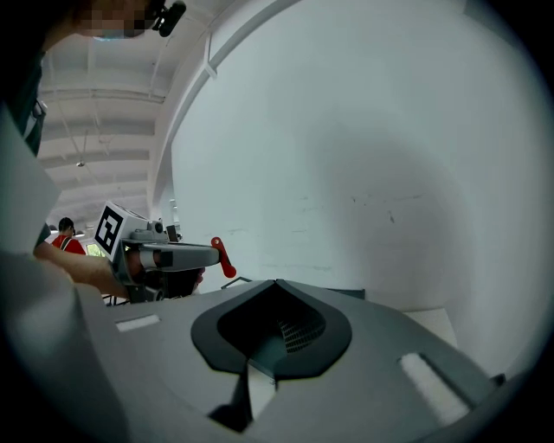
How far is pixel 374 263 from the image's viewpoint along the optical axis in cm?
26.4

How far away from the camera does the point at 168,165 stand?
154.3 cm

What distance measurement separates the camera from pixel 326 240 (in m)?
0.331

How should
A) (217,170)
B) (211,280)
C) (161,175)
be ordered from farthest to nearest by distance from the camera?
(161,175) → (211,280) → (217,170)

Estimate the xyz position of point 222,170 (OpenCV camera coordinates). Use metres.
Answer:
(-0.259, -0.222, 0.554)

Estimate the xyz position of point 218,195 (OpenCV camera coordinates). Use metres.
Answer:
(-0.291, -0.113, 0.599)

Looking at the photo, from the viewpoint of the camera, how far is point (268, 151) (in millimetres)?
395

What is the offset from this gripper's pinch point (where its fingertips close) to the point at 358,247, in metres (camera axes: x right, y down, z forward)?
(0.201, 0.017, 0.177)

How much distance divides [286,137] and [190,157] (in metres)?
0.791

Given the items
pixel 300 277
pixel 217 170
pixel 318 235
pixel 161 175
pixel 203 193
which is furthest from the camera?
pixel 161 175

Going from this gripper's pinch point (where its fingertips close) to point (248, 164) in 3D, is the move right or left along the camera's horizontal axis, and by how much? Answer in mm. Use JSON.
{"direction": "left", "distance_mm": 101}

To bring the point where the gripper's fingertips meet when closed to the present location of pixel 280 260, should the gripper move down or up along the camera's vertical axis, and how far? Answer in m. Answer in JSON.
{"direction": "down", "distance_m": 0.091}

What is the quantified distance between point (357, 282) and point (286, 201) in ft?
0.984

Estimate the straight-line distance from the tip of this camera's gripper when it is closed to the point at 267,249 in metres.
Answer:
0.358

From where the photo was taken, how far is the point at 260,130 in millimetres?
398

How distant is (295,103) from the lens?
311 millimetres

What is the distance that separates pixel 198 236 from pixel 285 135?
0.853 m

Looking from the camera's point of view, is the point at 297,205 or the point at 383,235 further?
the point at 297,205

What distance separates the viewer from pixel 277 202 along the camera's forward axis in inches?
15.94

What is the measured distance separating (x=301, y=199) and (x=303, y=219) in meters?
0.056

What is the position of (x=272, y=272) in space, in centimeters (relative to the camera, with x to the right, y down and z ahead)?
(-2.3, 20.2, 46.0)

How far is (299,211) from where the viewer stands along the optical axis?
0.367 meters

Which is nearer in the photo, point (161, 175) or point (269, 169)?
point (269, 169)

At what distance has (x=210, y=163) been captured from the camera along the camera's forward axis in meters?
0.610

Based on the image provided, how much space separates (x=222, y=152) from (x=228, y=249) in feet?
1.521

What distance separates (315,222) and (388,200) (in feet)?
0.603

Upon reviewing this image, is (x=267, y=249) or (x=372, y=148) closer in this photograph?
(x=372, y=148)
